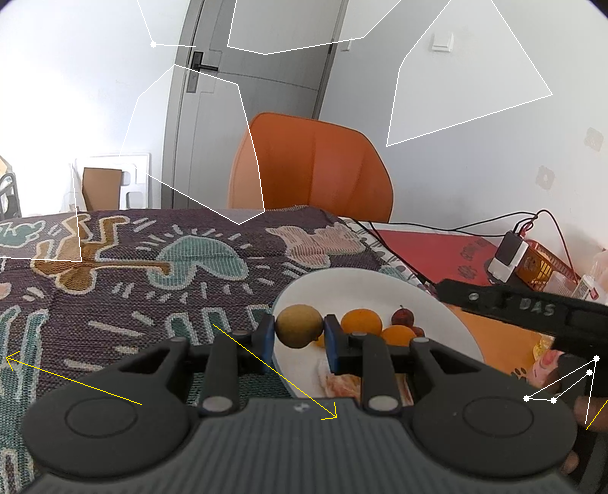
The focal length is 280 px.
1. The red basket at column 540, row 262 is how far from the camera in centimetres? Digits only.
47.7
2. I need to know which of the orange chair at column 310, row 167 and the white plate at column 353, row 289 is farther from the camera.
orange chair
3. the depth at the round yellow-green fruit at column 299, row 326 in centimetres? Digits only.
13.1
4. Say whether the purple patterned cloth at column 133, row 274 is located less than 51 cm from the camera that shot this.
yes
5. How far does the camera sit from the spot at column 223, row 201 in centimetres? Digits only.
166.1
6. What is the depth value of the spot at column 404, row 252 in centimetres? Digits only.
48.0
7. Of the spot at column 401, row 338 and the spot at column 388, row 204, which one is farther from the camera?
spot at column 388, row 204
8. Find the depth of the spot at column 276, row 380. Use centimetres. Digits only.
20.5
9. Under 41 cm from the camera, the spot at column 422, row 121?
no
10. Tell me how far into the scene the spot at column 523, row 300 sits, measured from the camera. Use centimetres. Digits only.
12.4
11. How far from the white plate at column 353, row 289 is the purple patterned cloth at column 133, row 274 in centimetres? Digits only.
23.7
